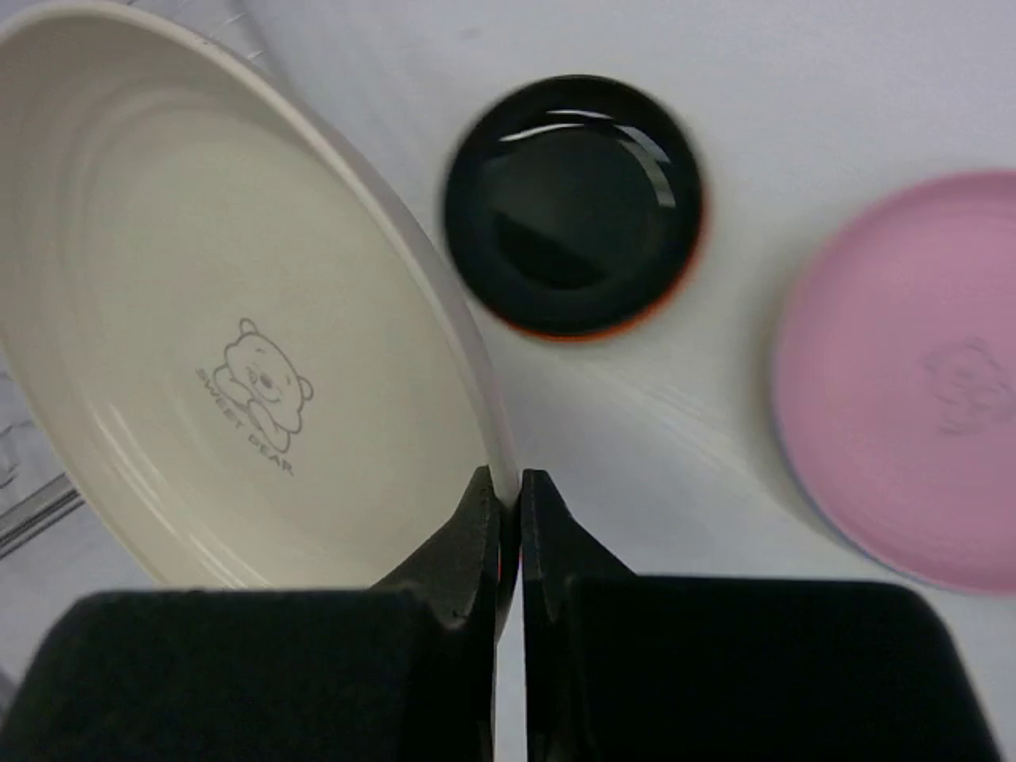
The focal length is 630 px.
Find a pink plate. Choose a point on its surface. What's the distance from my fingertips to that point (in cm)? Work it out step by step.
Where the fingertips would meet: at (507, 483), depth: about 14.9 cm
Pink plate: at (894, 372), depth: about 33.5 cm
Forward = object depth - fingertip depth = 33.5 - 14.9 = 18.6 cm
Right of the fingertips: about 20.7 cm
Down from the fingertips: about -3.0 cm
Straight-line distance = sqrt(forward^2 + right^2 + down^2) = sqrt(18.6^2 + 20.7^2 + (-3.0)^2) = 28.0 cm
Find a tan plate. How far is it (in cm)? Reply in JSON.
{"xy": [242, 342], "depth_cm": 18.2}
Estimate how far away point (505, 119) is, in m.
0.36
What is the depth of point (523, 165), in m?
0.36
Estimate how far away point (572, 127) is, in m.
0.36
